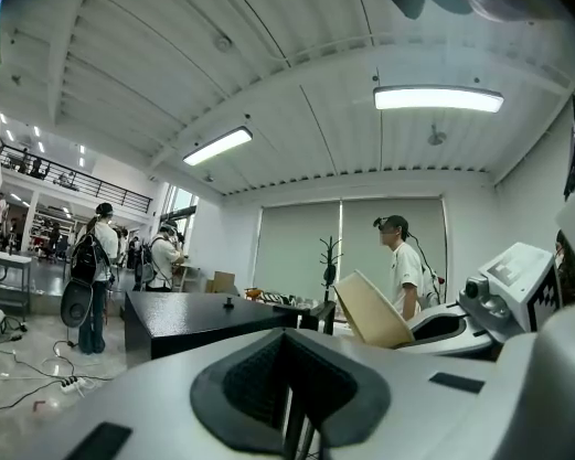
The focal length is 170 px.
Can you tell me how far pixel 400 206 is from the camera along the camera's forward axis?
248.0cm

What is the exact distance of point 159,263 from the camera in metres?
1.466

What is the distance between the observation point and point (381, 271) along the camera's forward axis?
2404 mm

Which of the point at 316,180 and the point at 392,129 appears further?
the point at 316,180

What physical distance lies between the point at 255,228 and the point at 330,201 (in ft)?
5.057

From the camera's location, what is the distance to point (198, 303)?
1.177ft

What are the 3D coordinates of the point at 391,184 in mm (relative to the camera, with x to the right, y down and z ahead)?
(1639, -744, 2412)

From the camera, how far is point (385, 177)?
2.405 meters

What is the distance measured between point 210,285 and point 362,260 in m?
3.057

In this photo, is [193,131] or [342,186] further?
[342,186]

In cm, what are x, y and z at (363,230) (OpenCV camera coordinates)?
(126.7, -1.6, 265.9)

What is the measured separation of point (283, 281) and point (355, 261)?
134.7cm

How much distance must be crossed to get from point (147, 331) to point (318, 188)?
2931 millimetres

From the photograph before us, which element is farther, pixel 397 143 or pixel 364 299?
pixel 397 143

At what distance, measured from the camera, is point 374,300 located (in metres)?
0.175

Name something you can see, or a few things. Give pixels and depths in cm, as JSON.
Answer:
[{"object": "fridge", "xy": [202, 314], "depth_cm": 27.5}, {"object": "container", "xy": [374, 310], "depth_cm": 16.6}]

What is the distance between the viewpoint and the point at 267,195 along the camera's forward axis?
332.1 centimetres

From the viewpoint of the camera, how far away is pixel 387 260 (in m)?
2.399
